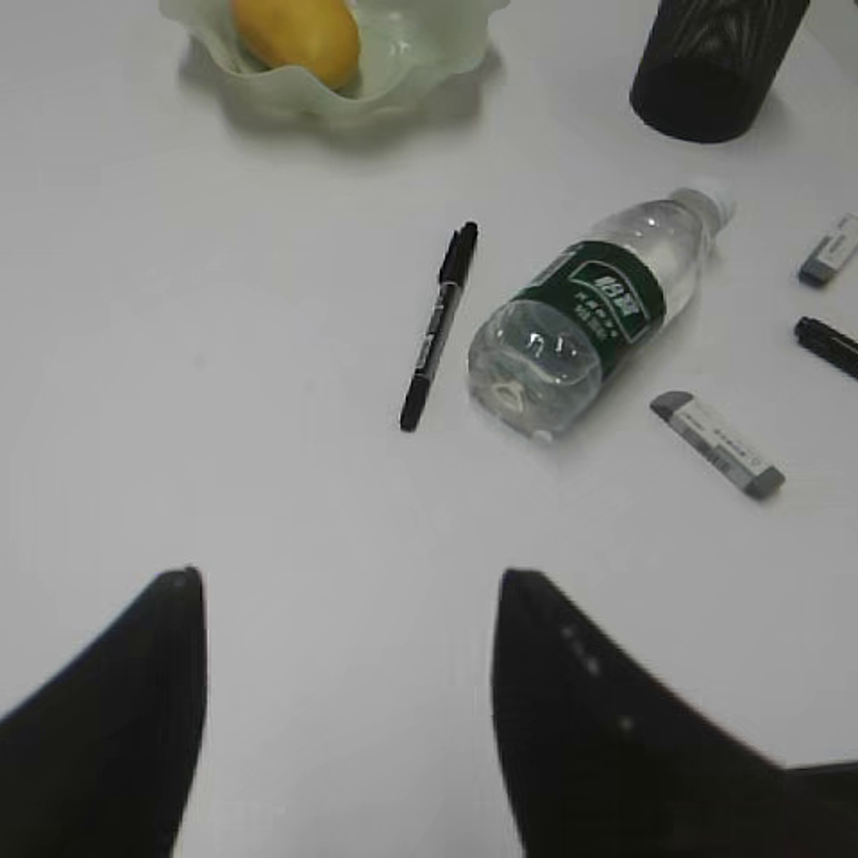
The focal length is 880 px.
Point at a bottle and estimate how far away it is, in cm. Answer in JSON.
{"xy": [549, 349], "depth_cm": 38.1}
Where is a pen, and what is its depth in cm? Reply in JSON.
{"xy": [454, 272], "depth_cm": 46.0}
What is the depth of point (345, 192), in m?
0.509
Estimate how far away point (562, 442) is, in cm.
41.0
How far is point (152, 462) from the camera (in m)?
0.400
